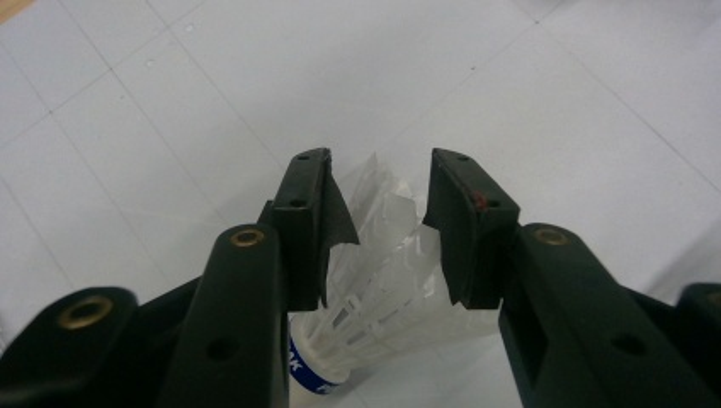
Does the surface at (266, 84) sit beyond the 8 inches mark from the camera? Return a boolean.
False
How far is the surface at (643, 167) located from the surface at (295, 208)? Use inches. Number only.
5.5
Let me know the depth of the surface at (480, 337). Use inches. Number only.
5.1
